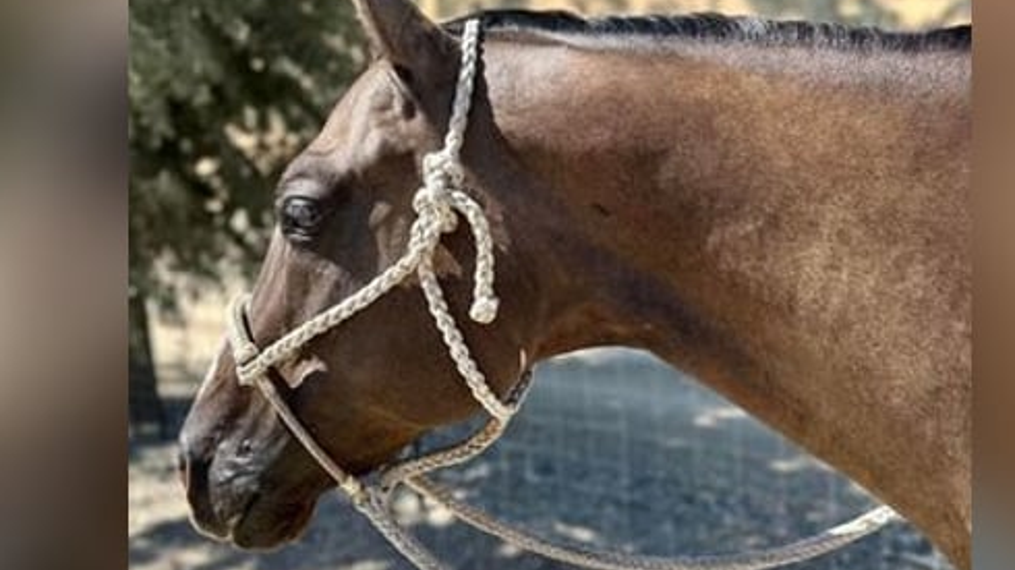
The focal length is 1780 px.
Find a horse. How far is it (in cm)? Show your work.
Location: (614, 245)
Edges: (247, 301), (968, 208)
Size in the image = sqrt((968 - 247)^2 + (301 - 208)^2) = 727 px
Real size ≈ 77.9 cm
Depth = focal length * real size / size in the image = 1780 * 77.9 / 727 = 190.7 cm
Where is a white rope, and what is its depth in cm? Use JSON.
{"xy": [411, 473], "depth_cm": 208.3}
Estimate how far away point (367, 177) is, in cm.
194.4
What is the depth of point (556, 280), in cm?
194.5
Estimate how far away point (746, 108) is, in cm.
187.2
